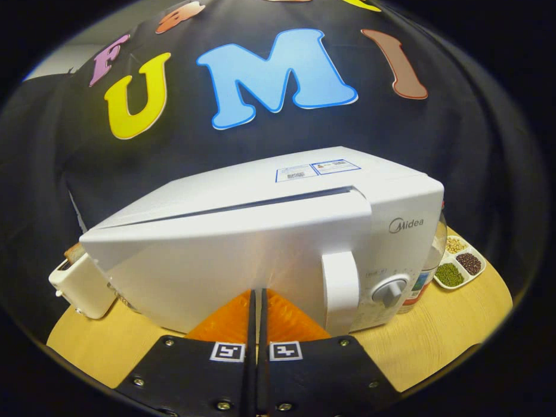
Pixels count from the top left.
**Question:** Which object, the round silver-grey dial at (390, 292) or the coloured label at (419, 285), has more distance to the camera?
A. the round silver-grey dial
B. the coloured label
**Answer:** B.

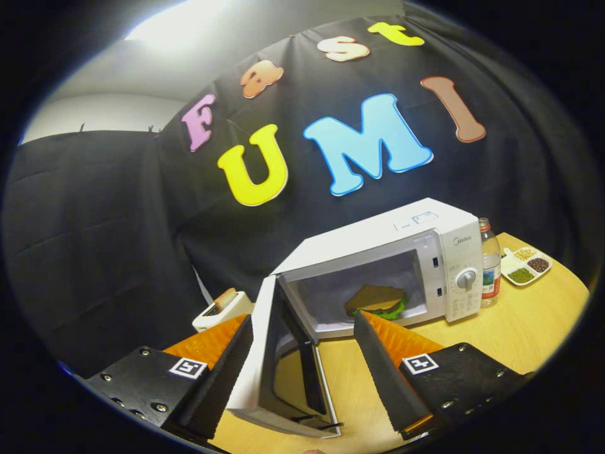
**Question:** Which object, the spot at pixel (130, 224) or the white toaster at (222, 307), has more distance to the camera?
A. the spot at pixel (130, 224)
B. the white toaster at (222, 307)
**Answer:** A.

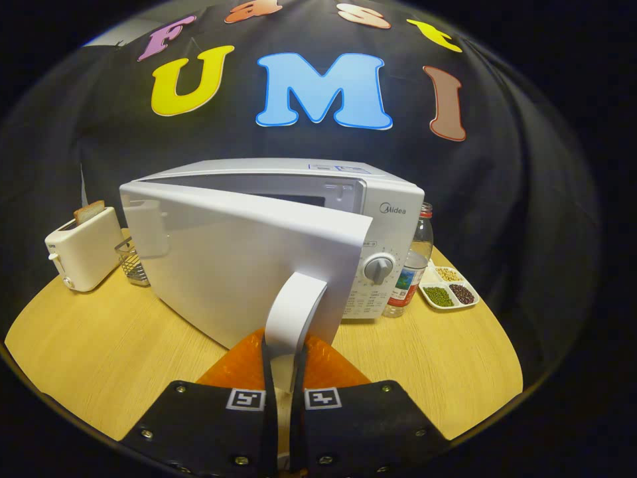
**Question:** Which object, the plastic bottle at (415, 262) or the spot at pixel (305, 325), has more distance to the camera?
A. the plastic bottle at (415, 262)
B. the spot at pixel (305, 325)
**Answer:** A.

